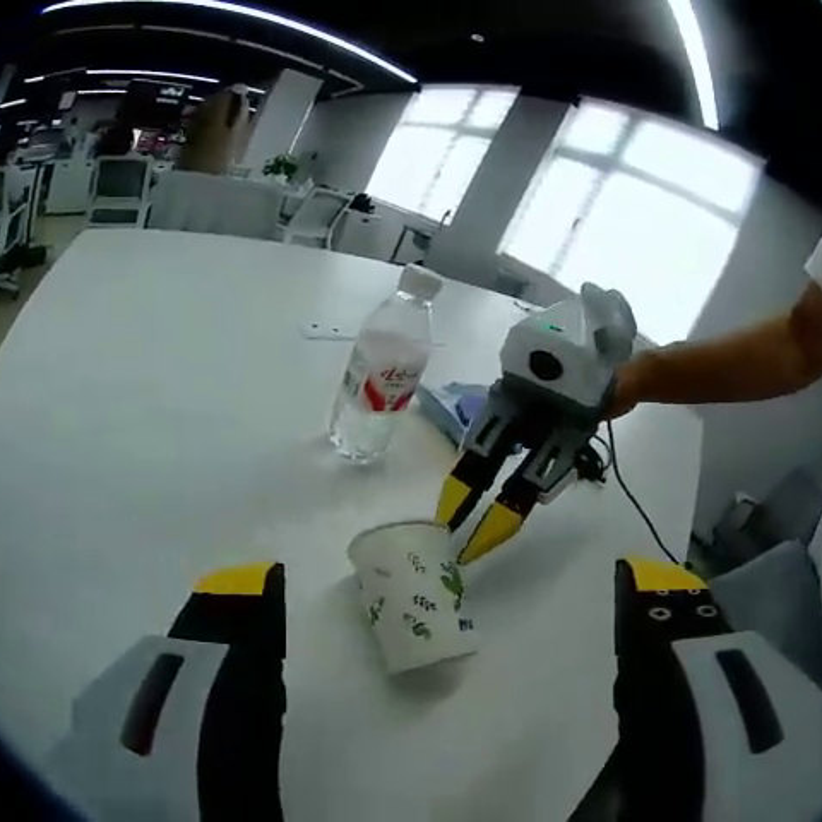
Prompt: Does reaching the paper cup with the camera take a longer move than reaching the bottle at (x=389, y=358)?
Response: No.

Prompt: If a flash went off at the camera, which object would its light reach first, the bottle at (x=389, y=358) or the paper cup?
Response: The paper cup.

